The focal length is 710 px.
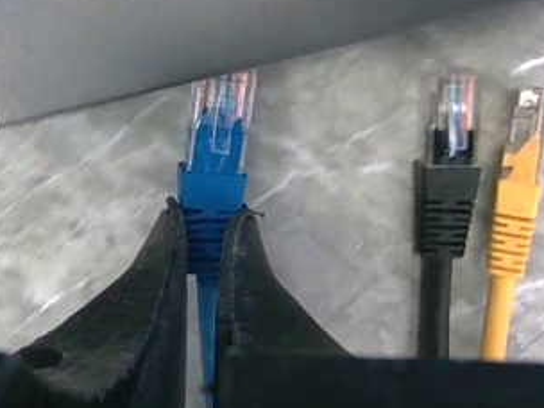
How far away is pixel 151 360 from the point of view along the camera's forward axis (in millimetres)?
75

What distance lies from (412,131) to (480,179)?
2.1 centimetres

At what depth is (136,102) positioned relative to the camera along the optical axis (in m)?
0.15

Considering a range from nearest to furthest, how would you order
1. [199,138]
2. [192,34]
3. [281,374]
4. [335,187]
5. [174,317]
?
[281,374], [174,317], [192,34], [199,138], [335,187]

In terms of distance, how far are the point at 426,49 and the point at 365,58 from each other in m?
0.01

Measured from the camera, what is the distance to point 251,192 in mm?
164

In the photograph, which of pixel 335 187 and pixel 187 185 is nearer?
pixel 187 185

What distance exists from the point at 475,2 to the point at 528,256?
7.6 cm

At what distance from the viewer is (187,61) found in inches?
4.89

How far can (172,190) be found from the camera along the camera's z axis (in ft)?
0.53

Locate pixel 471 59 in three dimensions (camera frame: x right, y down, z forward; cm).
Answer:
(4.6, -3.3, 16.3)

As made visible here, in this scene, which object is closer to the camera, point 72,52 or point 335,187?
point 72,52

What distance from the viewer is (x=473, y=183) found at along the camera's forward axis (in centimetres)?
16.0

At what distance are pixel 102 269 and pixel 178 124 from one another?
38 millimetres

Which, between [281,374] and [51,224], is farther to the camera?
[51,224]

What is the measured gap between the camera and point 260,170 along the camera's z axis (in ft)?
0.53

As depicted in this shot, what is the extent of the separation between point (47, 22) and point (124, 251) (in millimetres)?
59

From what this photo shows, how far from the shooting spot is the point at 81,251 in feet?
0.53

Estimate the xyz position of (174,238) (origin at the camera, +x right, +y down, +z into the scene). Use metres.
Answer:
(-0.017, 0.006, 0.124)

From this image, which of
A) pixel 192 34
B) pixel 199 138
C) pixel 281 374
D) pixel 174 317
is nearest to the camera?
pixel 281 374

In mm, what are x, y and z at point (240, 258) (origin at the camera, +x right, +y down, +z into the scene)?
(-5, 8, 113)

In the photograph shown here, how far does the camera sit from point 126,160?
157mm
